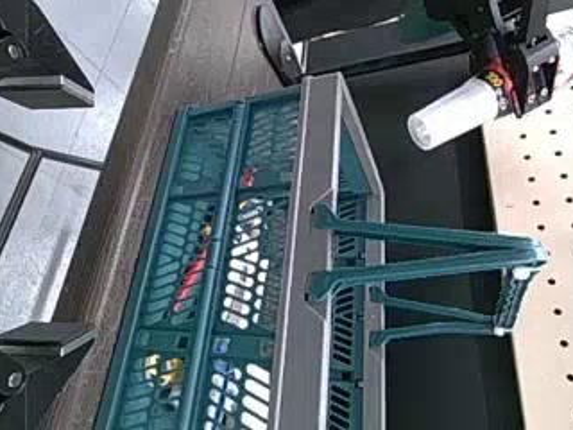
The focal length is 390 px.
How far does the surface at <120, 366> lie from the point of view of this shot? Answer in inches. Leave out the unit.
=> 9.9
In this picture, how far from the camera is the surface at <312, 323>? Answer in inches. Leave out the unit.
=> 8.5
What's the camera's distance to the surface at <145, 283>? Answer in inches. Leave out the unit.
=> 10.9
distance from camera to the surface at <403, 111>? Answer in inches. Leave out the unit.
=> 22.6
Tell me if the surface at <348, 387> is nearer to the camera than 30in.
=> yep
